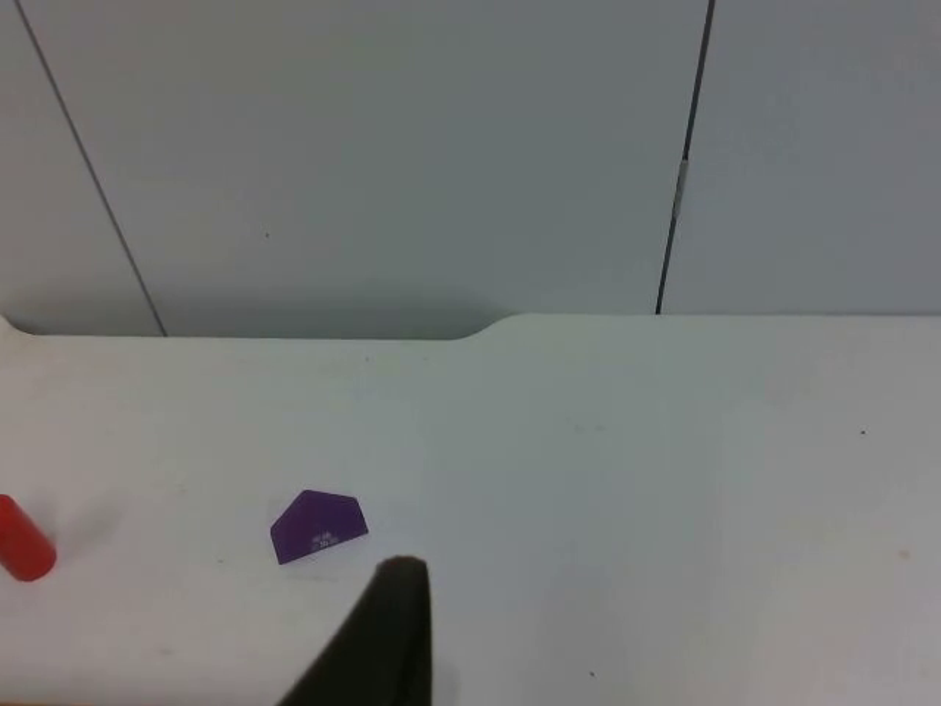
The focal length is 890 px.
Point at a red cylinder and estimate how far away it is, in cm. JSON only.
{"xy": [27, 555], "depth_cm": 56.4}
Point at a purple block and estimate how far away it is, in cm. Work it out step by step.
Pixel: (321, 521)
Edge pixels: (271, 535), (357, 504)
Apparent size = √((357 - 271)² + (535 - 504)²) = 91 px
Actual size ≈ 5.9 cm
Depth = focal length · actual size / apparent size = 890 · 5.9 / 91 = 57.7 cm
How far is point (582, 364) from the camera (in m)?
0.687
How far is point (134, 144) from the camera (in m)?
0.609
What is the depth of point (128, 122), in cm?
59.6
